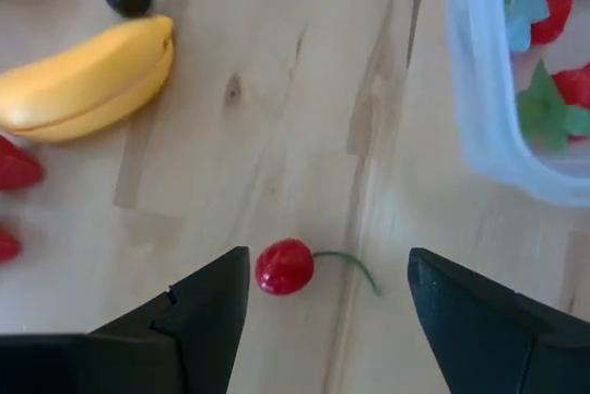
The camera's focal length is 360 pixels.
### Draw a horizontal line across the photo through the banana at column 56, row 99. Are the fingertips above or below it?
Below.

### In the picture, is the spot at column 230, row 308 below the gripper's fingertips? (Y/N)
Y.

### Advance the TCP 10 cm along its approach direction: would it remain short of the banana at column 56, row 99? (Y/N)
N.

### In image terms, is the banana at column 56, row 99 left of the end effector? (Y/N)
Y.

